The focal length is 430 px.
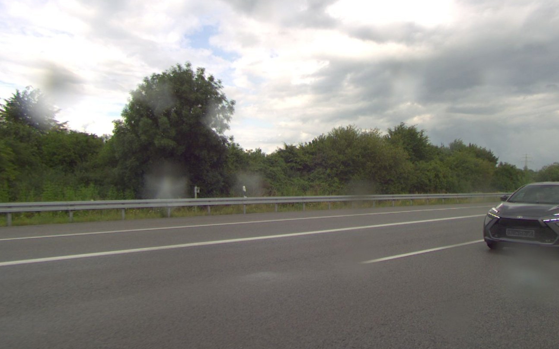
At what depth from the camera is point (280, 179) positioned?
123ft

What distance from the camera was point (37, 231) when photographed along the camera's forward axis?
39.7 feet

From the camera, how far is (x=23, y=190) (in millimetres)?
24261

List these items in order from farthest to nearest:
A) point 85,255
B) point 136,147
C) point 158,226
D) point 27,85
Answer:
point 27,85 → point 136,147 → point 158,226 → point 85,255

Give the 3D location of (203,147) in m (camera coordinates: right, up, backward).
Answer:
(-5.00, 1.68, -28.04)

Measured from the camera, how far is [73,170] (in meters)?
32.9

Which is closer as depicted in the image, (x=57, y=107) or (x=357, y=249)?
(x=357, y=249)

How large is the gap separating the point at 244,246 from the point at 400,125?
5123cm

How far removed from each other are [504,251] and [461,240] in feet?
5.55

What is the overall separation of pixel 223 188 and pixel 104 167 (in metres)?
9.22

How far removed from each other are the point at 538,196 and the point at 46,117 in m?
42.9

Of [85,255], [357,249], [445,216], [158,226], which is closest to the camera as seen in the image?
[85,255]

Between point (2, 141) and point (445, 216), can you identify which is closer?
point (445, 216)

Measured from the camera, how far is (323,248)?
9448mm

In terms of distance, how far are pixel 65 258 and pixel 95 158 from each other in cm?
2683

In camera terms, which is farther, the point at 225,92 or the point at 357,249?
the point at 225,92

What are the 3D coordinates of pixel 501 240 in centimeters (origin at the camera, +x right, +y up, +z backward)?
(483, -140, -944)

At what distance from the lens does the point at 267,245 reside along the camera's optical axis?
9.66 metres

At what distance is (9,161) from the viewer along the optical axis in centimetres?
2750

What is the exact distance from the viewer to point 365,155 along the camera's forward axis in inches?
1695

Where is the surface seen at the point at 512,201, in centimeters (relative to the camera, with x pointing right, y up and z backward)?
(523, -57, -972)

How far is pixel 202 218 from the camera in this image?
1658cm

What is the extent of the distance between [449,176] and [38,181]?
44552mm
